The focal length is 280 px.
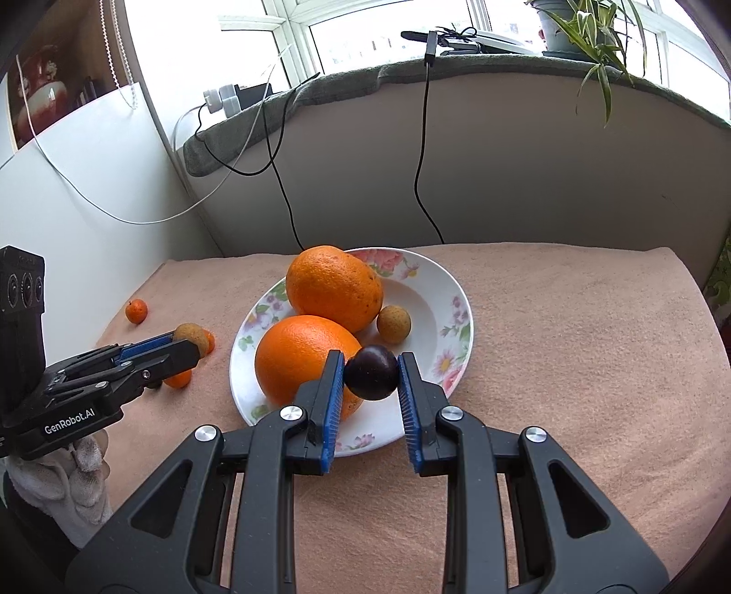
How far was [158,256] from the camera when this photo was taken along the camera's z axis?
0.454m

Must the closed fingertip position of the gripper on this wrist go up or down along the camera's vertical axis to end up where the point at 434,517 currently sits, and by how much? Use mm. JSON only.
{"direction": "down", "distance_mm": 88}

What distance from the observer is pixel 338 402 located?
96mm

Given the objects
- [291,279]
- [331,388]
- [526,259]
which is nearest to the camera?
[331,388]

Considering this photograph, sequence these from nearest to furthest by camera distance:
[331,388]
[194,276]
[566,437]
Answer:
[331,388] < [566,437] < [194,276]

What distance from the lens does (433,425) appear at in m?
0.074

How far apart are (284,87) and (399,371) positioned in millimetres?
1181

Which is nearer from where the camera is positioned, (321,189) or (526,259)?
(526,259)

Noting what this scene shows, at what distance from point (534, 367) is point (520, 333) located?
30 millimetres

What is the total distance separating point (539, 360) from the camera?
0.164 m

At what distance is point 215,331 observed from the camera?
0.272m

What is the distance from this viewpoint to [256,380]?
7.37 inches

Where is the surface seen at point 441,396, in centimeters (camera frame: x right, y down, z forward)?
(2.6, 3.7, 9.0)

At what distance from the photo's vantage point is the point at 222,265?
0.375 metres

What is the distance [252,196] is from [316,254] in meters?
0.359

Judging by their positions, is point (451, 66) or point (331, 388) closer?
point (331, 388)

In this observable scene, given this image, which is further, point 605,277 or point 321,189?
point 321,189

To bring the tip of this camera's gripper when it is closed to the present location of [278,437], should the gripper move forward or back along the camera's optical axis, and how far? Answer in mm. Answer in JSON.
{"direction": "back", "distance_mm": 62}

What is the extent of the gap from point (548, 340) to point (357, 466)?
0.513ft

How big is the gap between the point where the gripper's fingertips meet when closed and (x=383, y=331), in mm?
70

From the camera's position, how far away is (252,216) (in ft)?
1.650

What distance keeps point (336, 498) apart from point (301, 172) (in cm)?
42.2

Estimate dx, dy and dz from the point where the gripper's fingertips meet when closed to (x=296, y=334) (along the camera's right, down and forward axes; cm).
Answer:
(-3.9, -1.2, 1.8)

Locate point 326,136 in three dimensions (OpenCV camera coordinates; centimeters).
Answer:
(-5.8, -21.7, 35.9)

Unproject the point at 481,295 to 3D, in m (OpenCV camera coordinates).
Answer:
(0.094, 0.006, 0.220)

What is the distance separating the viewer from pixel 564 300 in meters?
0.190

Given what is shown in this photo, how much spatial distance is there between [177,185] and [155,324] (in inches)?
13.20
